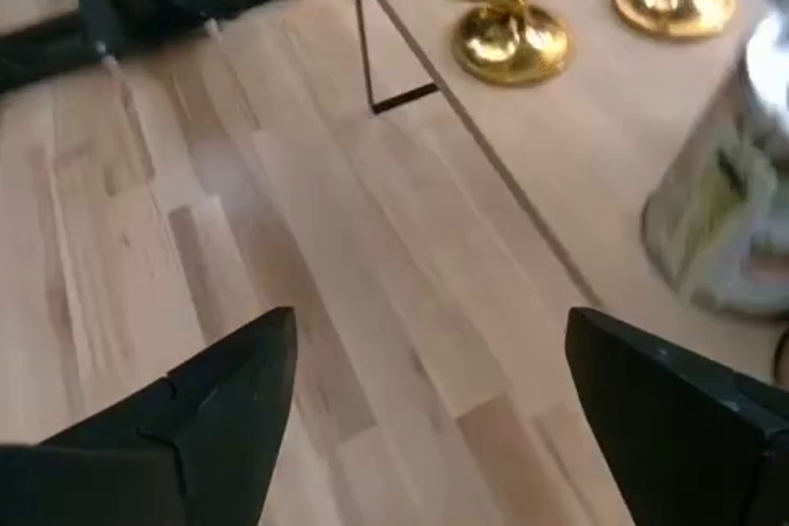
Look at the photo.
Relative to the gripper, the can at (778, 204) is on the right.
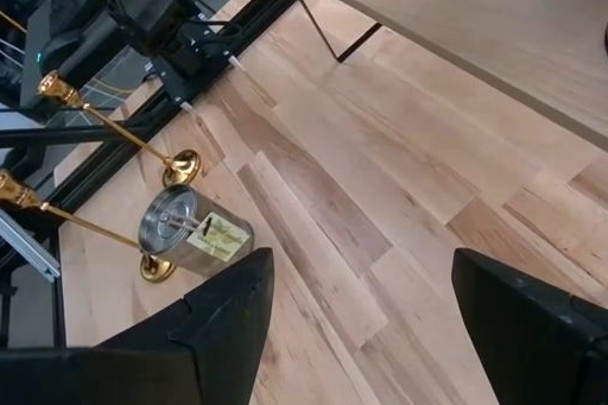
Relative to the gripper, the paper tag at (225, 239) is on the left.
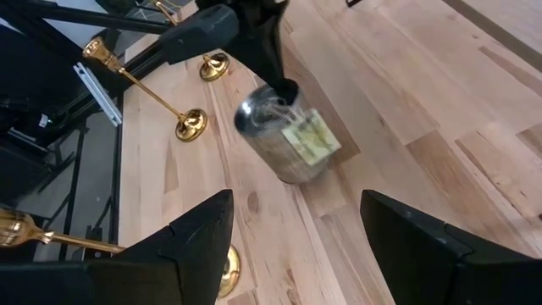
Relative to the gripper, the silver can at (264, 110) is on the left.
